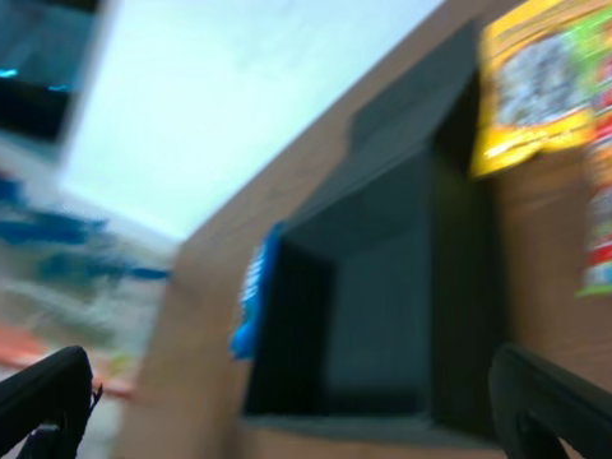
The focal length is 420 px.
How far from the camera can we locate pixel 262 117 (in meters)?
0.74

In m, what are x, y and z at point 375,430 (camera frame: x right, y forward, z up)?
(0.041, 0.245, -0.118)

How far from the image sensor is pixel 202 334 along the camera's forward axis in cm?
70.8

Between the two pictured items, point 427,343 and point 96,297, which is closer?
point 427,343

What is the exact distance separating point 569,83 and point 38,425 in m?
0.33

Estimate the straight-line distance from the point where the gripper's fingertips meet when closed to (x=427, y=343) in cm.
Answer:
14.2

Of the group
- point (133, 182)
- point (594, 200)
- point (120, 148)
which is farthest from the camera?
point (133, 182)

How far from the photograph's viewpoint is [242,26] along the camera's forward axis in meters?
0.61

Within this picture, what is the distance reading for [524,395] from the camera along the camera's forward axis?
3.25 inches

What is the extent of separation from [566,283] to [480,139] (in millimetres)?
130

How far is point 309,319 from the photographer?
41.5 cm

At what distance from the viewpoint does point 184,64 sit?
2.230 ft

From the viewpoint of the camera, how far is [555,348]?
0.24 meters

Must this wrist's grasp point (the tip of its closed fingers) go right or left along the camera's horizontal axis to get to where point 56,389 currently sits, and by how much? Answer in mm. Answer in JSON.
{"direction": "left", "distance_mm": 46}

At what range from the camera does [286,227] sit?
1.383ft

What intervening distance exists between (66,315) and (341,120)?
0.77m

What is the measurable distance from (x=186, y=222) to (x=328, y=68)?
0.59 m

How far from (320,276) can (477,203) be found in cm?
19.0

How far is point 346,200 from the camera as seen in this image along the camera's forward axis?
362 mm

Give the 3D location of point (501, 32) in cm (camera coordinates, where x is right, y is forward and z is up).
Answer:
(16.3, 35.1, 16.5)

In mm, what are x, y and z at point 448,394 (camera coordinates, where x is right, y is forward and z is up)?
(71, 212, -83)

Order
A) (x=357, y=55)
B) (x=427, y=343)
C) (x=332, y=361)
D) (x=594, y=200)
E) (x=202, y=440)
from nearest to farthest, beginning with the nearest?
(x=427, y=343) < (x=594, y=200) < (x=332, y=361) < (x=202, y=440) < (x=357, y=55)

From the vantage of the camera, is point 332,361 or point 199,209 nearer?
point 332,361

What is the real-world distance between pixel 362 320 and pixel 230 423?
0.24 m

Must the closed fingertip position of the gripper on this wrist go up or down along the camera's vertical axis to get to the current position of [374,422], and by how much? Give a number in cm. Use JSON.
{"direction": "down", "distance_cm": 6.9}

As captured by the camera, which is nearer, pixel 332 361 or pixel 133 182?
pixel 332 361

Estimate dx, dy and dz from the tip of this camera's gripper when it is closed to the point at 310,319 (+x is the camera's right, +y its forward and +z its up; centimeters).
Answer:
(0.9, 32.1, -5.6)
